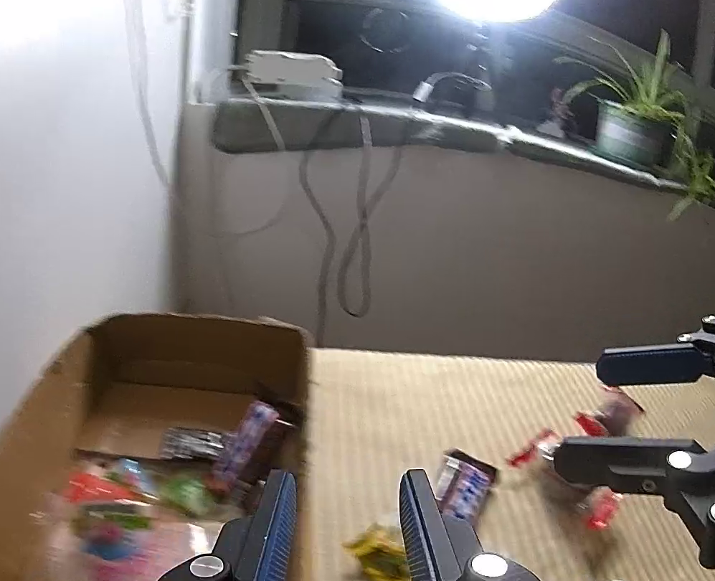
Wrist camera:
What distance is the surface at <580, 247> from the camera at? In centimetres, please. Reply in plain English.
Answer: The depth of the surface at <580, 247> is 70.6 cm.
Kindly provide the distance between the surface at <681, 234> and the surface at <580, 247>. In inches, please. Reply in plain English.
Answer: The distance separating the surface at <681, 234> and the surface at <580, 247> is roughly 10.1 in.
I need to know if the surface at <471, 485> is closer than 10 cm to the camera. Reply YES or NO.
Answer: NO
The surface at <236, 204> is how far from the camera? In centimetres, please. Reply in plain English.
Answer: The surface at <236, 204> has a depth from the camera of 64.9 cm.
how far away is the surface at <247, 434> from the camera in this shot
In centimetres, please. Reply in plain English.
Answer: In camera coordinates, the surface at <247, 434> has a depth of 23.6 cm.
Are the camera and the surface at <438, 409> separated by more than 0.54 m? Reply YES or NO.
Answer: NO
